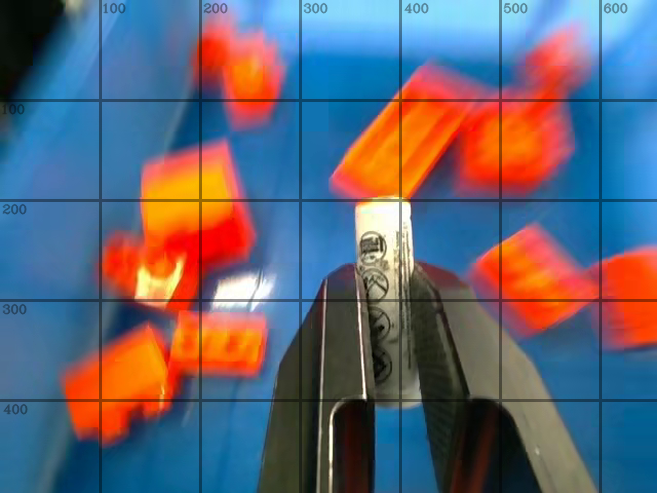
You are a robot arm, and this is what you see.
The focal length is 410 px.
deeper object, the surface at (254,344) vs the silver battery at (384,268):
surface at (254,344)
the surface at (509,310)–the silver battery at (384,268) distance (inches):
3.5
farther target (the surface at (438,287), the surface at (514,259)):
surface at (514,259)
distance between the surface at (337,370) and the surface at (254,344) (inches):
3.8
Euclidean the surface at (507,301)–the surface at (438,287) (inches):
3.7
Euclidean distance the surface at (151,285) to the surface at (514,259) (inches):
5.7
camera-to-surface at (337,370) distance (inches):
2.5
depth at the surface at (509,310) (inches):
6.2
